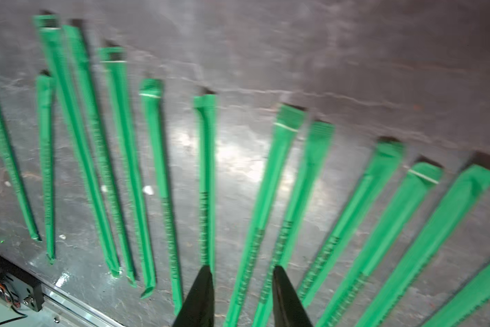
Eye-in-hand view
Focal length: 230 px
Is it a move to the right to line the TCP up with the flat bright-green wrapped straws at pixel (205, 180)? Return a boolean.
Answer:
false
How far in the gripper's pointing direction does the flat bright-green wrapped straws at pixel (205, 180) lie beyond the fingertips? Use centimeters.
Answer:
8.0 centimeters
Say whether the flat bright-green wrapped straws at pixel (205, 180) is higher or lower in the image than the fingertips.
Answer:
higher
